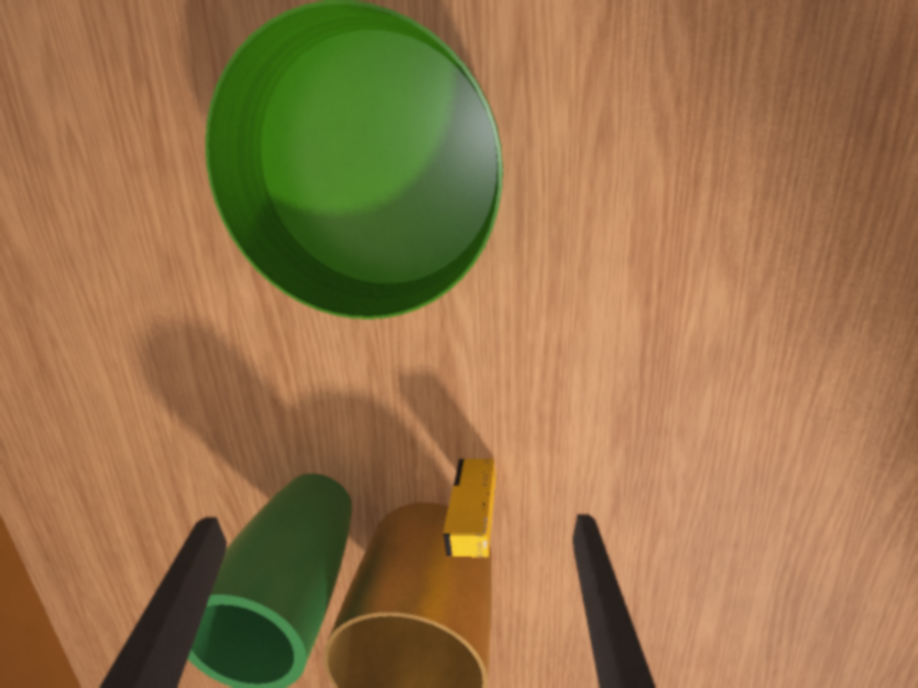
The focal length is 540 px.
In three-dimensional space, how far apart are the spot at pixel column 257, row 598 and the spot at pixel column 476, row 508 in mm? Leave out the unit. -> 93
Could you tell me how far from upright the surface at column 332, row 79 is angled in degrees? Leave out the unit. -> 90
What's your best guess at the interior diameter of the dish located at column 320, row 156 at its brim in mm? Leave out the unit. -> 101
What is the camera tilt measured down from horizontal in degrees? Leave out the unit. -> 66
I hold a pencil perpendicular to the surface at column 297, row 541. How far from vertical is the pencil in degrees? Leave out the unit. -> 87
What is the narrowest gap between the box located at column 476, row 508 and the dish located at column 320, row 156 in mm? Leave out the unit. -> 91
